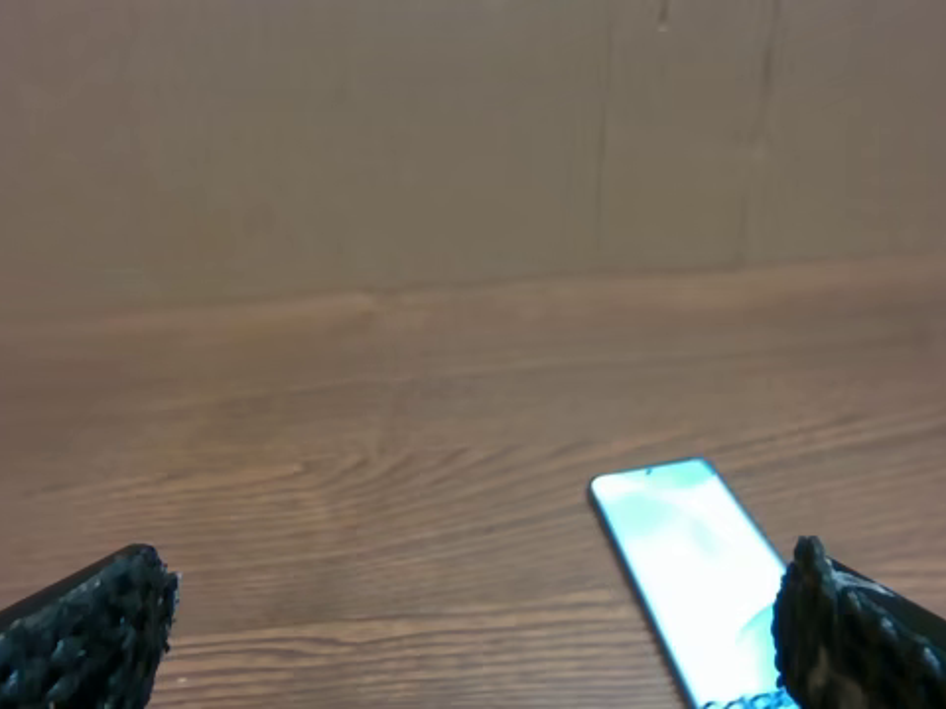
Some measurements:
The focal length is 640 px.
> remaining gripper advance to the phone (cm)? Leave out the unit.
17.0
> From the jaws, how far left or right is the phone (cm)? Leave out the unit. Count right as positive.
+11.0
